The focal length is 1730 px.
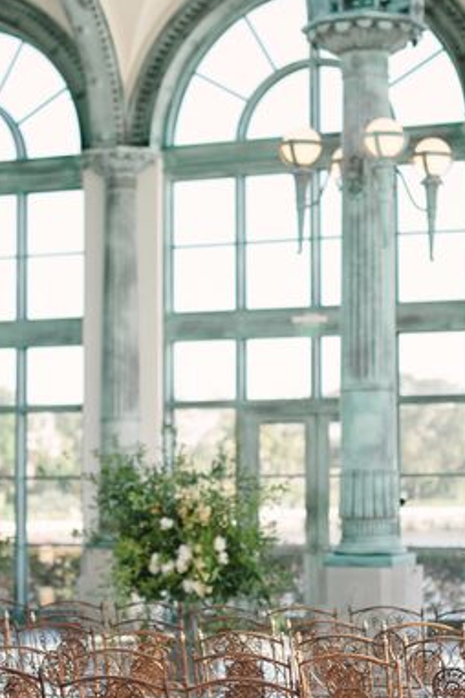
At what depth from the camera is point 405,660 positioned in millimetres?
8521

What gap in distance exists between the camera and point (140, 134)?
20624 mm

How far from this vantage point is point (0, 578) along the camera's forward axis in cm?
2126

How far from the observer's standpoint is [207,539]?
1318 centimetres

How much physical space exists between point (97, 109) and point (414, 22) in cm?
748

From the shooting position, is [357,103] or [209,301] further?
[209,301]

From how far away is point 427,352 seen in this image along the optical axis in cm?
1960

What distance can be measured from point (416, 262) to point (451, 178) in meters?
1.01

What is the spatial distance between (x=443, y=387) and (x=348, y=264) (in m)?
5.98

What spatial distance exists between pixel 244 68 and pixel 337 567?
869cm

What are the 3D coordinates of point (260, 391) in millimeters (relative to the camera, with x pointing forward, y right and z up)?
(20368, 333, -495)

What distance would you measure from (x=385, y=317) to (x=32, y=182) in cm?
878

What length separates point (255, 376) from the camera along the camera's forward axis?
20.4 meters

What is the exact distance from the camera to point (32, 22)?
21335 millimetres

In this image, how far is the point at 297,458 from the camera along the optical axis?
66.1 ft

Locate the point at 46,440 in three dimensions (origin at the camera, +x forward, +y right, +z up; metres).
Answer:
(21.28, -2.29, -1.13)

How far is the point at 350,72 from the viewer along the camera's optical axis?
13866mm

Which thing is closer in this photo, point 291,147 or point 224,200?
point 291,147

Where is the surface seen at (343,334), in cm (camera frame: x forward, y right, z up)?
(1389, 88, 12)

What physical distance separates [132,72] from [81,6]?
1.01 meters

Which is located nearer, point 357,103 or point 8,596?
point 357,103
